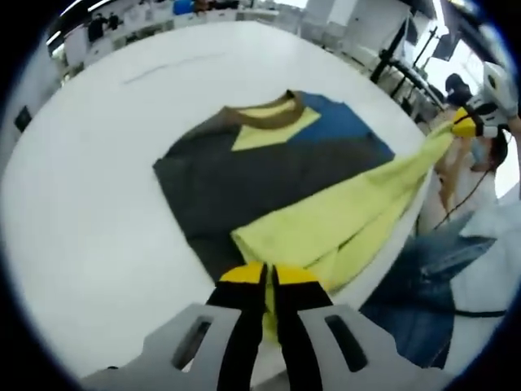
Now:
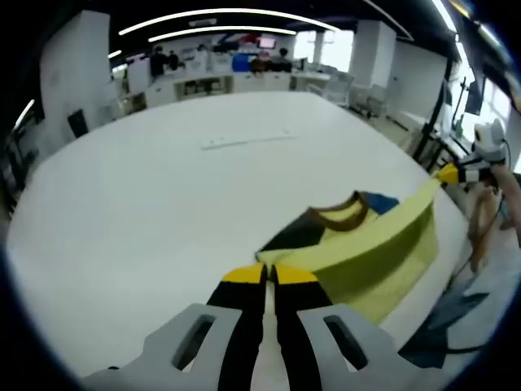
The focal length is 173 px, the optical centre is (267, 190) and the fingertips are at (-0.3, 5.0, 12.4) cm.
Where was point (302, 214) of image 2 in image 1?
[215, 114]
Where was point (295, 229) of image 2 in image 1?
[205, 131]
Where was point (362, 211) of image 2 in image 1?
[296, 108]
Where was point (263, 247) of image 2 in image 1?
[164, 155]
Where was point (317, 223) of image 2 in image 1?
[233, 122]
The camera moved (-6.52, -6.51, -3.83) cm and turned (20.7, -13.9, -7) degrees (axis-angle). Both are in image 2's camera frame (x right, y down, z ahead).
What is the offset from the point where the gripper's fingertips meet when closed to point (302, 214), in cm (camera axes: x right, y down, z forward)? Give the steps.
Match in image 1: (215, 114)
Lens distortion: too large to triangulate
Estimated depth ≈ 28.6 cm
Right of the camera ≈ 5.9 cm
Down from the camera ≈ 4.1 cm
Offset = (right, down, depth) - fingertips = (5.9, 4.1, 28.6) - (-0.3, 5.0, 12.4) = (6.2, -0.9, 16.2) cm
Between the fingers? no
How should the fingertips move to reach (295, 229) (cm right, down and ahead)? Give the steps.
Match in image 1: (205, 131)
Lens distortion: too large to triangulate
Estimated depth ≈ 26.3 cm
Right of the camera ≈ 4.5 cm
Down from the camera ≈ 6.0 cm
Offset = (right, down, depth) - fingertips = (4.5, 6.0, 26.3) - (-0.3, 5.0, 12.4) = (4.8, 1.0, 13.9) cm
Between the fingers? no
